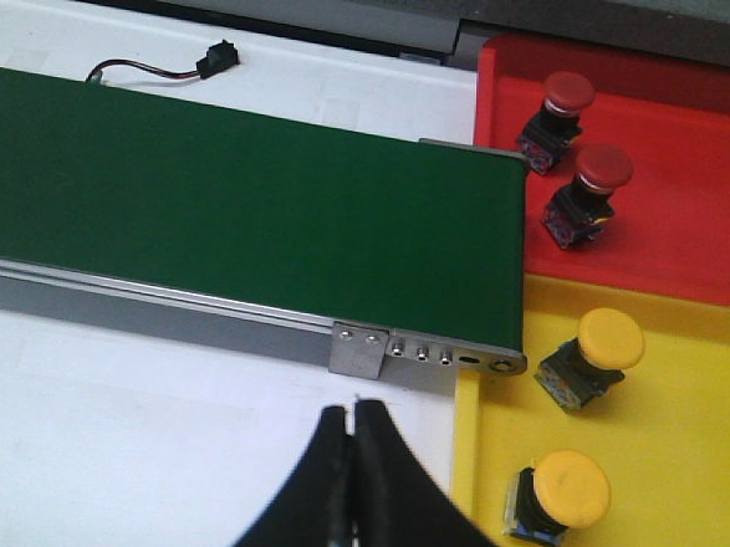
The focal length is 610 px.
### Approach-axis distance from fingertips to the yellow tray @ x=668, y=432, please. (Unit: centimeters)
The approach-axis offset between the TCP and the yellow tray is 24.6 cm.

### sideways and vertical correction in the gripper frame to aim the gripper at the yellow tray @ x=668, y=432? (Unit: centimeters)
To center the yellow tray @ x=668, y=432 on the tool axis, the gripper moves 20.3 cm right and 16.0 cm down.

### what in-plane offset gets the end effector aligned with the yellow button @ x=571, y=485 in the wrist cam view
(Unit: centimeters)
In its own frame, the gripper should go toward the yellow button @ x=571, y=485 by 10.6 cm right and 12.9 cm down.

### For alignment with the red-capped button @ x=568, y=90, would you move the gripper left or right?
The side of the gripper that the red-capped button @ x=568, y=90 is on is the right.

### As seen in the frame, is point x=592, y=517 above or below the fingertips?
In the frame, point x=592, y=517 is below the fingertips.

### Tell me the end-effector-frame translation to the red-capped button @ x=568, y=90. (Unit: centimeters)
The hand-frame displacement from the fingertips to the red-capped button @ x=568, y=90 is 15.7 cm right, 4.5 cm up and 37.9 cm forward.

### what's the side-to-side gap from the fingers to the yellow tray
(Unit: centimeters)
Relative to the jaws, the side-to-side position of the yellow tray is 20.3 cm right.

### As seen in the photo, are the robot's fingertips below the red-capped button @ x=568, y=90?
Yes.

